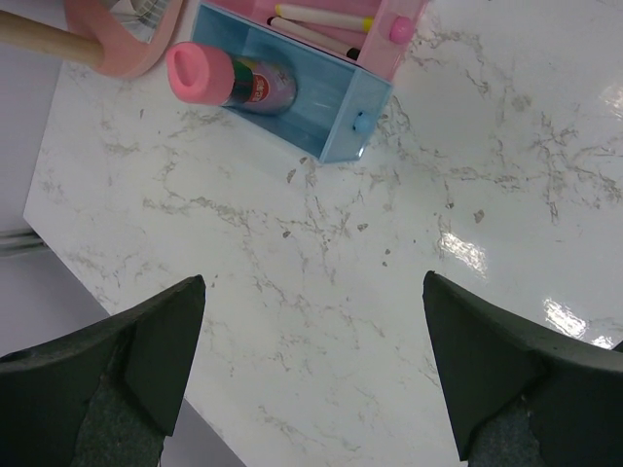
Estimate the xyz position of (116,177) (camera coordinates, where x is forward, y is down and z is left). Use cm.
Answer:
(51.3, -7.8, 27.1)

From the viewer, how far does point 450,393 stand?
0.120 metres

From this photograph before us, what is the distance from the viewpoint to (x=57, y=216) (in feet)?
1.920

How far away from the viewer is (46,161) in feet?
1.898

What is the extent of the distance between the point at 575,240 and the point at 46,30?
0.534 metres

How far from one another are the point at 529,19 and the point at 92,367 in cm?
34.7

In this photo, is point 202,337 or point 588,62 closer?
point 588,62

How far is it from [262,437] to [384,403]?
0.579ft

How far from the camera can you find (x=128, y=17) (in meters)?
0.388

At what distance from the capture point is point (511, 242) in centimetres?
31.2

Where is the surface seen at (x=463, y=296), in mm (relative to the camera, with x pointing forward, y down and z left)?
(116, 19, -45)

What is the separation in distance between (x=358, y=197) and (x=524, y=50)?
0.176m

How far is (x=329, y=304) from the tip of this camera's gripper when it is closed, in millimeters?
253

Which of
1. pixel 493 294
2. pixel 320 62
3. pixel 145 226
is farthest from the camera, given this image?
pixel 145 226

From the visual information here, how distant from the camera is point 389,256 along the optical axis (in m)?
0.359

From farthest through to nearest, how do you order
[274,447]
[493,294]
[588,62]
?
[274,447] > [493,294] > [588,62]

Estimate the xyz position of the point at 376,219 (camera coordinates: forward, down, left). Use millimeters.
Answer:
(360, -15, -56)

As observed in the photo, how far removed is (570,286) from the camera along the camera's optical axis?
0.297 meters

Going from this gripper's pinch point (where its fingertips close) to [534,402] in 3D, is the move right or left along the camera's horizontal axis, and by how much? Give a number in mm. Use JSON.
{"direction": "right", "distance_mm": 44}

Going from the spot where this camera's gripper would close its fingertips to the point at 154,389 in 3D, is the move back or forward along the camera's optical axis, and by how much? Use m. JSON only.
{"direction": "back", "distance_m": 0.045}

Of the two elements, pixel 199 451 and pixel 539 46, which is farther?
pixel 199 451

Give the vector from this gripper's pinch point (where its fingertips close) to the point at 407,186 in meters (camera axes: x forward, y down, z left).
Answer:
(0.193, -0.062, -0.083)

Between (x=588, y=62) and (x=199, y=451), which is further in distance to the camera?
(x=199, y=451)

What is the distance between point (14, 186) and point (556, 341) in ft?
2.407

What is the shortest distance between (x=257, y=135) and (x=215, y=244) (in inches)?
5.44

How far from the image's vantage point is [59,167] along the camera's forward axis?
566 mm

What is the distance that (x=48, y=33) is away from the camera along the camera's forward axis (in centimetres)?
39.2
